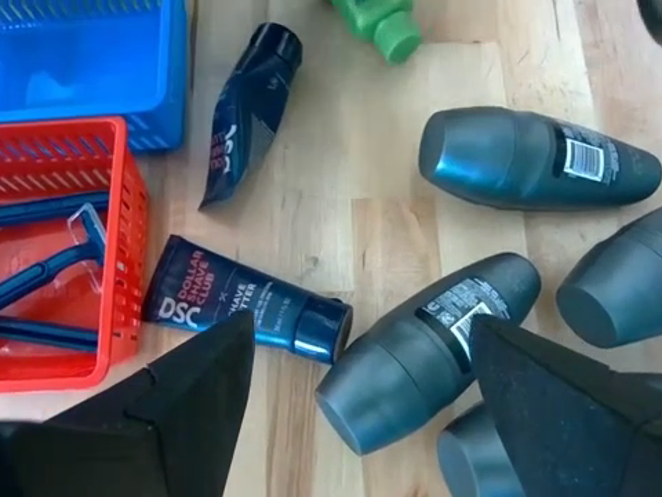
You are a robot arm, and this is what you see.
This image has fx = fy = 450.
the grey bottle near (537,158) width estimate ... 0.043 m.
the grey bottle near (537,158) depth ... 0.193 m.
the grey bottle near (537,158) actual length ... 0.115 m.
3D distance between the grey bottle near (537,158) and the dark blue tube near (240,113) ... 0.136 m.
the dark blue tube near (240,113) observed depth ... 0.213 m.
